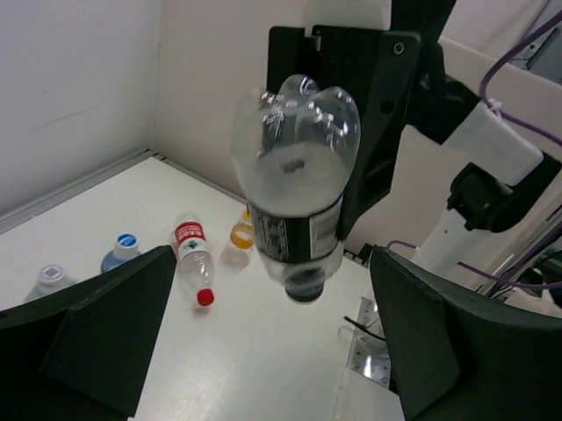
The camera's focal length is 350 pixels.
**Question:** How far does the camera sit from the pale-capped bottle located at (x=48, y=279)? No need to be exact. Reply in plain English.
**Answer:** From the lens, the pale-capped bottle located at (x=48, y=279) is about 402 millimeters away.

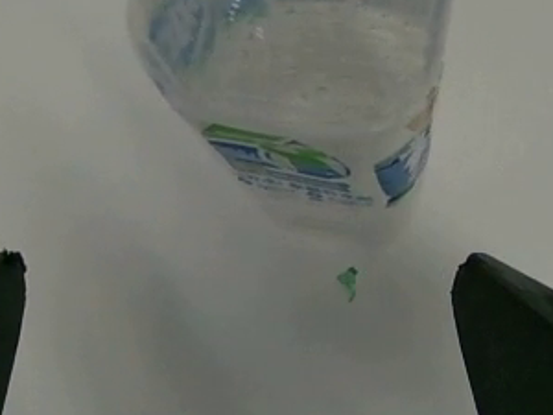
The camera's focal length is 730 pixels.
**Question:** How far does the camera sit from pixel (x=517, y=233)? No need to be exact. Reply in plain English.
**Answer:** From the lens, pixel (x=517, y=233) is about 265 millimeters away.

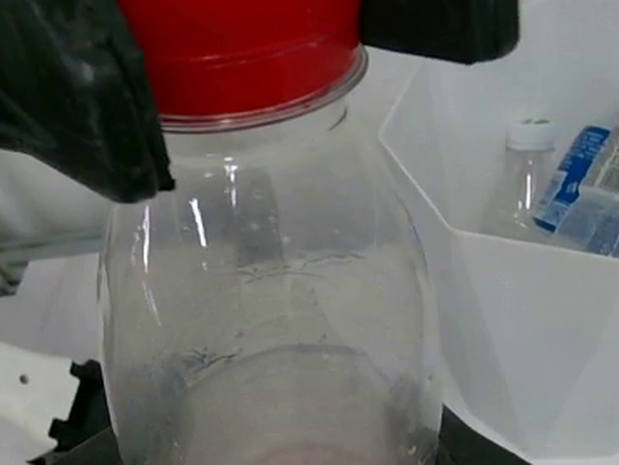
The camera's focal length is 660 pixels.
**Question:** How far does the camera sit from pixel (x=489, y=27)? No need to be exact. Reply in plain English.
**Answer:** From the lens, pixel (x=489, y=27) is about 68 millimeters away.

